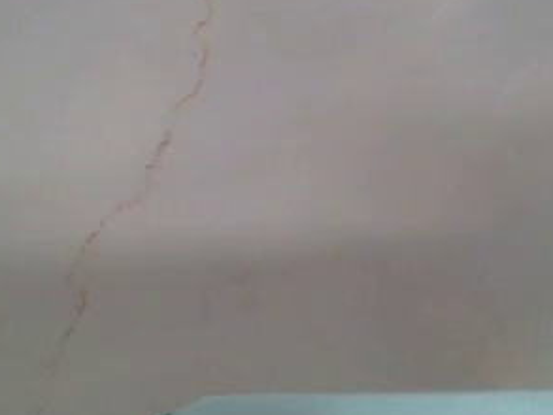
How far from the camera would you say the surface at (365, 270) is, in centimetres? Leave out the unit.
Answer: 25.5
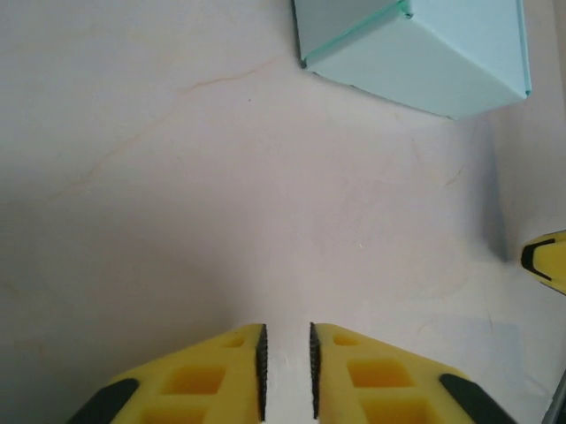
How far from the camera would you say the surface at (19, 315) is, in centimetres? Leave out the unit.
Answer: 6.7
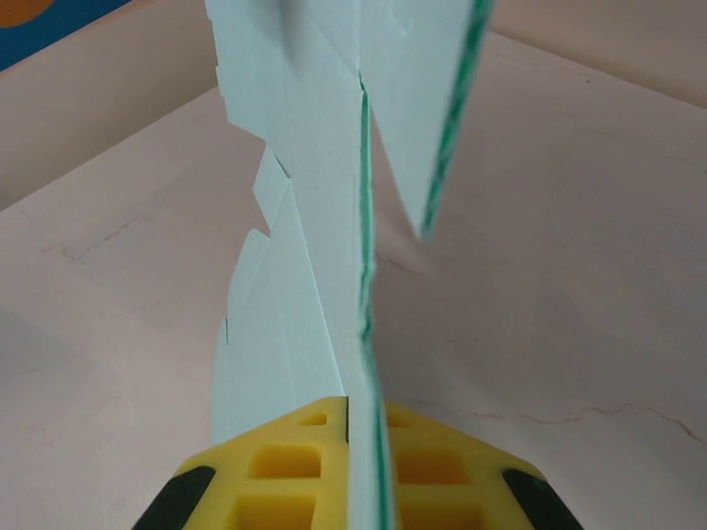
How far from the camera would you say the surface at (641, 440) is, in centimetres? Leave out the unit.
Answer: 23.3
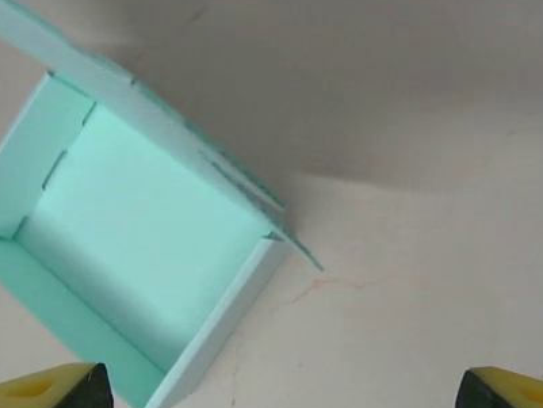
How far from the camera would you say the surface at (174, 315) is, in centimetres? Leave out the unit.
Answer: 28.6
